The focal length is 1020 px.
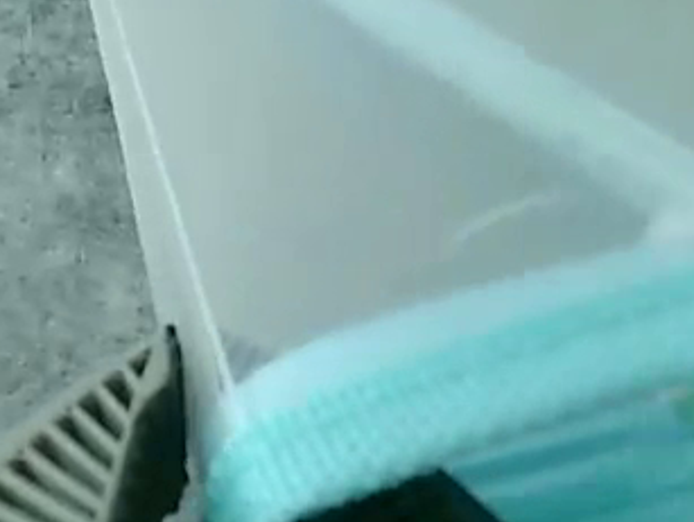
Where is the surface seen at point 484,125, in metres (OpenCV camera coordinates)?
(0.025, -0.024, 0.182)

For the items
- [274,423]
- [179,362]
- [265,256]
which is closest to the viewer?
[274,423]

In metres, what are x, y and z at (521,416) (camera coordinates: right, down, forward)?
(0.016, 0.014, 0.094)

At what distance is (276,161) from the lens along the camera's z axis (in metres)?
0.171

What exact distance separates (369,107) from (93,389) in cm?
8.8

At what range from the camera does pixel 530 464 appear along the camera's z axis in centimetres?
14.2

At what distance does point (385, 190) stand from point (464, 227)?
1.5 cm

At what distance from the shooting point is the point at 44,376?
0.176 metres

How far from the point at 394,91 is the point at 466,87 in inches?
0.53

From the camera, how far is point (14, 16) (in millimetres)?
201

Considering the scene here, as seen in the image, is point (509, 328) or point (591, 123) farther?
point (591, 123)

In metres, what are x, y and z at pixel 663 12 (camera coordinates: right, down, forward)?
(0.060, -0.048, 0.197)

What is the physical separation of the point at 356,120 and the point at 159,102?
0.035 metres

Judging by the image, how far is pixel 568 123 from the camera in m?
0.184

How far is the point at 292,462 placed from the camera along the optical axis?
0.305 feet

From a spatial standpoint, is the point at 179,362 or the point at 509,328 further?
the point at 179,362

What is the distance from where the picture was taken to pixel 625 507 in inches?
5.94

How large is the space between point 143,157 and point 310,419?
0.090 m

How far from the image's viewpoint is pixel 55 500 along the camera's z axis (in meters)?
0.094

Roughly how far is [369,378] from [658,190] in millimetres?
100

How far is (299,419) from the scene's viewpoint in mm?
95

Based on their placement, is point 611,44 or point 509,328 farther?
point 611,44

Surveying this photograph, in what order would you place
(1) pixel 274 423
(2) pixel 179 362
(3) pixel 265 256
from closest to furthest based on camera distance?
(1) pixel 274 423 < (2) pixel 179 362 < (3) pixel 265 256
